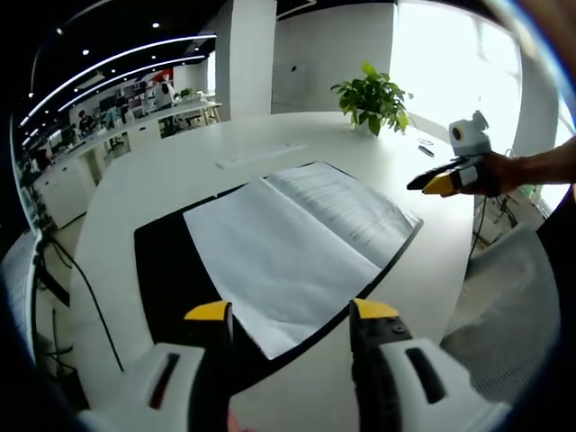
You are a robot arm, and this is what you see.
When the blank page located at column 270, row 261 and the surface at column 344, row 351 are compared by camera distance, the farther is the blank page located at column 270, row 261.
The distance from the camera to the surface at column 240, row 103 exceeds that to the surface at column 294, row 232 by 212.2 centimetres.
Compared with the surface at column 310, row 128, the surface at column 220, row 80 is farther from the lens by 138.5 centimetres.
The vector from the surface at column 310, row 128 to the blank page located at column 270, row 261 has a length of 76.4 centimetres.
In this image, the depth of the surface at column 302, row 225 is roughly 29.7 centimetres.
